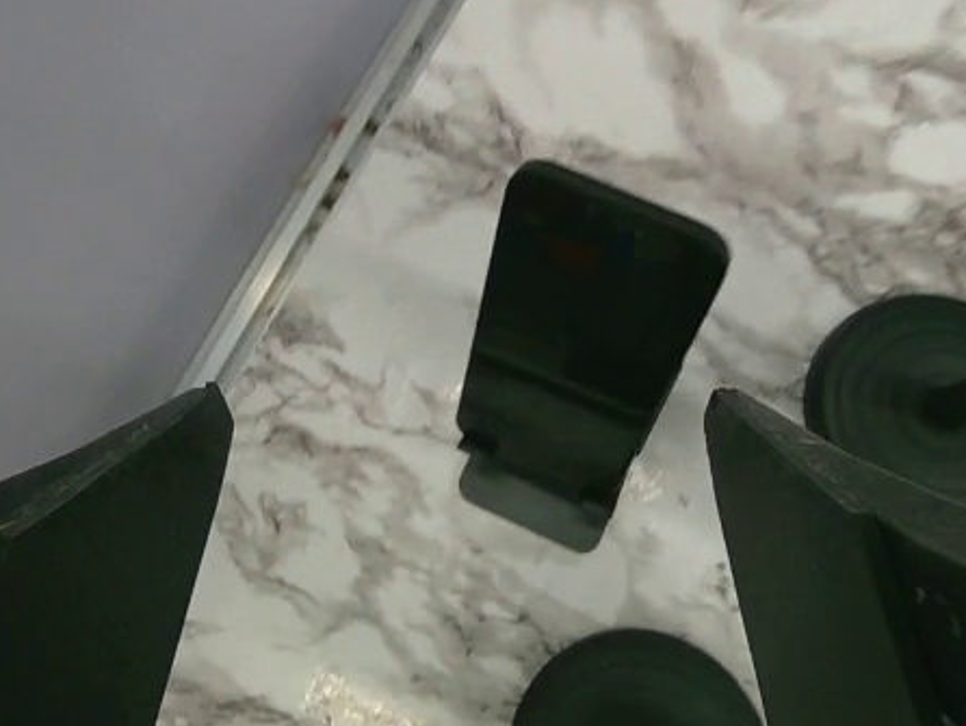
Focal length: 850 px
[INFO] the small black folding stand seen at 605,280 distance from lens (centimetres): 27
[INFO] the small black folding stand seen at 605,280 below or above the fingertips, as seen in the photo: above
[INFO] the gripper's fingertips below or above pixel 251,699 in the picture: above
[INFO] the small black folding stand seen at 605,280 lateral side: right
